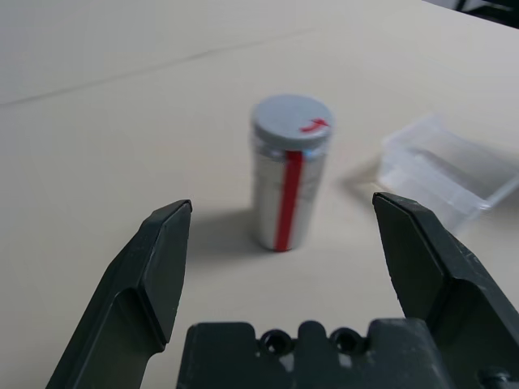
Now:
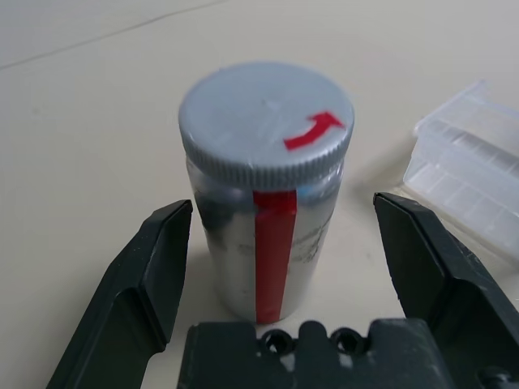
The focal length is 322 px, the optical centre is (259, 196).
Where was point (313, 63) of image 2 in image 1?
[319, 95]
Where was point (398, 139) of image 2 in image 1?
[377, 152]
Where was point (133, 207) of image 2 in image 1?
[193, 182]
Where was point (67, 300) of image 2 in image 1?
hidden
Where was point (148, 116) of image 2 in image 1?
[200, 125]
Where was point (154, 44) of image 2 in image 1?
[200, 74]
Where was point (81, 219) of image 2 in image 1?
[159, 187]
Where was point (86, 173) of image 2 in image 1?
[159, 159]
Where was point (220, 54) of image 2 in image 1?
[250, 85]
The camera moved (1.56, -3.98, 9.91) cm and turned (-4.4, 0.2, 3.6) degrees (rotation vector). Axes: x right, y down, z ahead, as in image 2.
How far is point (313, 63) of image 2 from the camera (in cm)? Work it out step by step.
Match in image 1: (319, 95)
Lens distortion: small
Without the rotation = (319, 95) rotated by (4.4, -0.2, -3.6) degrees = (312, 64)
Shift in x = 312 - 313 = -1 px, too small to triangulate
Estimated depth ~ 32.2 cm
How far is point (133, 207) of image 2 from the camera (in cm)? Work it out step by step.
Match in image 1: (193, 182)
Lens distortion: small
Without the rotation = (193, 182) rotated by (4.4, -0.2, -3.6) degrees = (190, 161)
Shift in x = 190 - 133 = 57 px
Pixels from centre = 190 - 259 = -69 px
Depth = (focal length * move right - pixels from centre * move ahead) / shift = (322 * 1.56 - (-69) * 9.91) / 57 = (502.32 - (-683.79)) / 57 = 1186.11 / 57 = 20.8 cm
